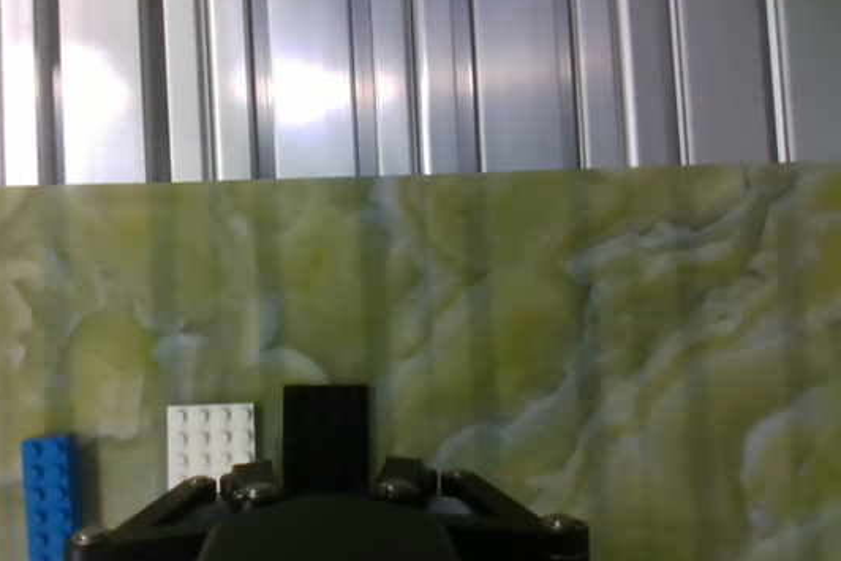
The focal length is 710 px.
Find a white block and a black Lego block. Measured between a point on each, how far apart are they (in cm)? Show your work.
White block: at (211, 429), depth ≈ 26.4 cm
Black Lego block: at (326, 411), depth ≈ 26.6 cm
Offset across the image ≈ 4.3 cm
Depth offset = 26.6 - 26.4 = 0.2 cm
Straight-line distance = sqrt(offset across the image^2 + depth offset^2) = sqrt(4.3^2 + 0.2^2) = 4.3 cm
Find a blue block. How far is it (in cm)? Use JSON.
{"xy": [48, 452], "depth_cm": 25.5}
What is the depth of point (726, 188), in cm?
27.5
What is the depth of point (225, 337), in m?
0.270
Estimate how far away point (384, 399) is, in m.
0.270
